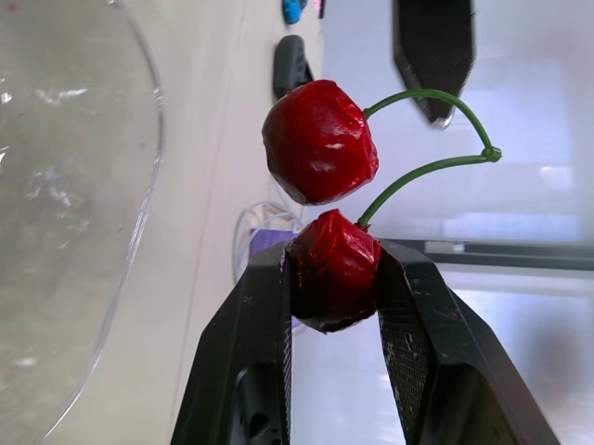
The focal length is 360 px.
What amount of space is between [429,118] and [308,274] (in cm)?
6.5

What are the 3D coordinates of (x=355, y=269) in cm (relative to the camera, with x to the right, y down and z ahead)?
(1.3, 1.1, 8.3)

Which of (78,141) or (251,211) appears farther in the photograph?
(251,211)

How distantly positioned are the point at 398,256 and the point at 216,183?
0.935 ft

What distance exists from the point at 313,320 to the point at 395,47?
0.09 metres

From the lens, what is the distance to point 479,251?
761mm

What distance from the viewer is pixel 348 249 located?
84mm

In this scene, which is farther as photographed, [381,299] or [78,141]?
[78,141]

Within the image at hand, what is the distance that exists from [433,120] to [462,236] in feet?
2.45

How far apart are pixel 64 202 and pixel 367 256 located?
159mm

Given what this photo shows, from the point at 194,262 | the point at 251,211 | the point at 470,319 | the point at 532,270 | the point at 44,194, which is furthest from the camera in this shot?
the point at 532,270

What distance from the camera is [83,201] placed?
0.616ft

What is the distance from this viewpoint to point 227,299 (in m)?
0.07

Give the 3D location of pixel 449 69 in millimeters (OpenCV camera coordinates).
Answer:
(47, -47, 112)

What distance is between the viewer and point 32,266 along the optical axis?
16.1cm

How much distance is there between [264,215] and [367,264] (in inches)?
15.92

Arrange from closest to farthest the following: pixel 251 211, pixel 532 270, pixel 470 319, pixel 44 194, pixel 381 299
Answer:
pixel 470 319 → pixel 381 299 → pixel 44 194 → pixel 251 211 → pixel 532 270

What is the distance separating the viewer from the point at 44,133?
0.548 feet

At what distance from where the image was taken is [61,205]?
174mm

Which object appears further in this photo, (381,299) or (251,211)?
(251,211)

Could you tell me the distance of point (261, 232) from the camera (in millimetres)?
441

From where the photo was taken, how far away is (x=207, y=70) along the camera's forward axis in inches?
12.66

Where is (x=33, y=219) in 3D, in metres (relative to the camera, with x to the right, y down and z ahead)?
(-0.117, -0.001, 0.161)
